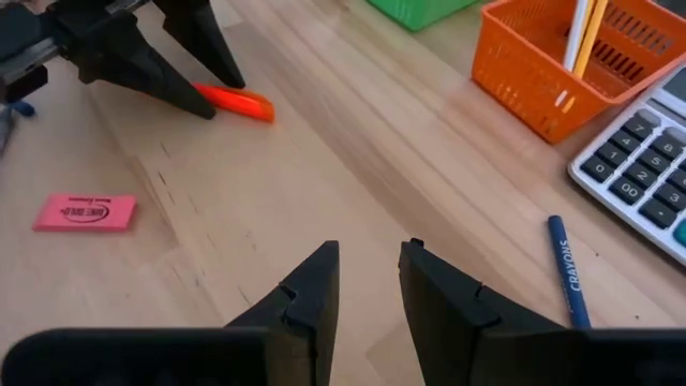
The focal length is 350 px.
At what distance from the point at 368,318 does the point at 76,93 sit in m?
0.248

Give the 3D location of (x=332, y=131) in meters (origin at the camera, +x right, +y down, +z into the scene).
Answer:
(-0.005, -0.045, 0.249)

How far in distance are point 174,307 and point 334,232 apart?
0.306 feet

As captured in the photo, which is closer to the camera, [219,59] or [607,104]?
[607,104]

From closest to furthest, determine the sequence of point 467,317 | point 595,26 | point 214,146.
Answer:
point 467,317, point 214,146, point 595,26

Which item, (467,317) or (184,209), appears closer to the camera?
(467,317)

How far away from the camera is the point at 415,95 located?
0.278 metres

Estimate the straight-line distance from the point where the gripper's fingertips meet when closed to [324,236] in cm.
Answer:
9.8

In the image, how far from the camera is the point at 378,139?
9.81 inches

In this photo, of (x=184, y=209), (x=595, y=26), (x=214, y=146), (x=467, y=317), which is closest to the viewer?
(x=467, y=317)

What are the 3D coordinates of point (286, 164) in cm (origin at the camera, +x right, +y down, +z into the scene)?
(-3.5, -2.0, 22.9)

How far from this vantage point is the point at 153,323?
0.169m

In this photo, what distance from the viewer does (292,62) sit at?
283 millimetres

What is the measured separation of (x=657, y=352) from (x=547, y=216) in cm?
22.1

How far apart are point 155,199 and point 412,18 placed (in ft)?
0.851

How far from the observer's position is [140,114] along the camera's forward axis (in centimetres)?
23.7

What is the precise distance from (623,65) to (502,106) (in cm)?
13.1

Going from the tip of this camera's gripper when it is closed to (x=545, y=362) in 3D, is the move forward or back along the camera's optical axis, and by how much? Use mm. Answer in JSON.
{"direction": "back", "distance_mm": 66}

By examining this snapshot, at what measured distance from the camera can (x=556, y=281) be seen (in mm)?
205

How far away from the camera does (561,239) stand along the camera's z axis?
0.701ft

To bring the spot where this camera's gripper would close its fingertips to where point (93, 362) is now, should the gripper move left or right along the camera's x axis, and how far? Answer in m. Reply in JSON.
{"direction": "left", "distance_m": 0.036}

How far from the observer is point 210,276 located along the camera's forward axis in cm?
18.5

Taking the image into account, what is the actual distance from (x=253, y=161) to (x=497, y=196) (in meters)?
0.165

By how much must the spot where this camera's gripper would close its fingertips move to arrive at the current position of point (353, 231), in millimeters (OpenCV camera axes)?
(-3, 3, 99)

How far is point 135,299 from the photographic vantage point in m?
0.174

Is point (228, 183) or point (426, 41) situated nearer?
point (228, 183)

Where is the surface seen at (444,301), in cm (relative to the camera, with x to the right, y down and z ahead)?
(2.2, 2.2, 7.2)
